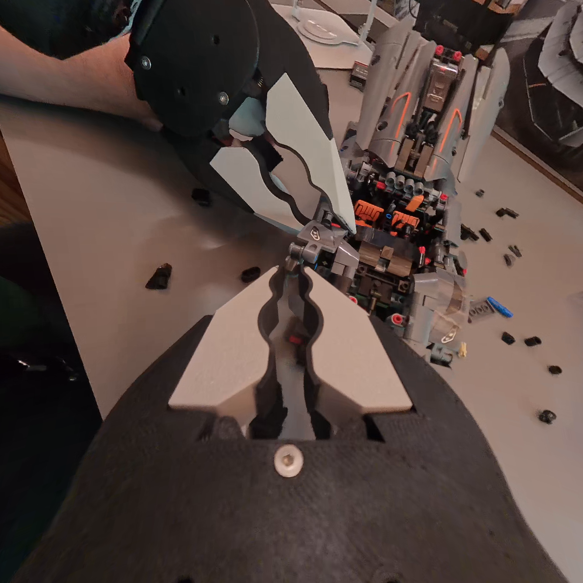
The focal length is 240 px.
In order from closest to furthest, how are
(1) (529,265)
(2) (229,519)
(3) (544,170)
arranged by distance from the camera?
(2) (229,519) < (1) (529,265) < (3) (544,170)

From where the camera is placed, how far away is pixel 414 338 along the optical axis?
146 millimetres

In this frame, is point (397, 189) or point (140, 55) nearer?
point (140, 55)

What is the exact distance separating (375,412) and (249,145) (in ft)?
0.520

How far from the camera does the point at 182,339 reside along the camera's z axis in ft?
0.274

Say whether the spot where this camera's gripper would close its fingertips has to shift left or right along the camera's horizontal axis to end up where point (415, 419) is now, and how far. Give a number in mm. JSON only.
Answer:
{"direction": "right", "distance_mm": 30}

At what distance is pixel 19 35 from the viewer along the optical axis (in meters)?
0.069

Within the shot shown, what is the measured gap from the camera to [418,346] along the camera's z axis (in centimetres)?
14.5

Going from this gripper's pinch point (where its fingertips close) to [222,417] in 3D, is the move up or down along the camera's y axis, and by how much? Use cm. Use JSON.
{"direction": "down", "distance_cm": 4.7}

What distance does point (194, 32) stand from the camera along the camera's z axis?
0.399 ft

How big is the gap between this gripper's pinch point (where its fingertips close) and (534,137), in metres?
0.485

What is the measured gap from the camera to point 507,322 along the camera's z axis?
22.2 cm

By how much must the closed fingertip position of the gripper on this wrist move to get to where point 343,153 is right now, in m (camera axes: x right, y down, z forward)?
(0.046, -0.107, 0.063)

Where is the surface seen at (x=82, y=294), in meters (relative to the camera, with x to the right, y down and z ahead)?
(-0.144, 0.002, 0.168)

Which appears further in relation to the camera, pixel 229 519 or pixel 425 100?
pixel 425 100

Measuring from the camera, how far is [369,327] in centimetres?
8.9

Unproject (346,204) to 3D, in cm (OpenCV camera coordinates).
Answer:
(3.7, -5.9, 16.5)

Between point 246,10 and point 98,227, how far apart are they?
0.173 metres

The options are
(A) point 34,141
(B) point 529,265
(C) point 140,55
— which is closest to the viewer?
(C) point 140,55

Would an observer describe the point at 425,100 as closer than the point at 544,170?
Yes

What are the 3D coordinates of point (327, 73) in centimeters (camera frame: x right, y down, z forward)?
(5.6, -34.3, 38.5)

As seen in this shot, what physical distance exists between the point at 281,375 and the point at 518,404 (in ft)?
0.604

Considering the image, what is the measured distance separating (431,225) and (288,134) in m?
0.130

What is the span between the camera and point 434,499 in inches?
1.75

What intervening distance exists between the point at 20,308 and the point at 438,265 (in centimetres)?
31.4

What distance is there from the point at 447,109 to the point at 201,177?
0.194 metres

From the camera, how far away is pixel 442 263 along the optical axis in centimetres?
17.8
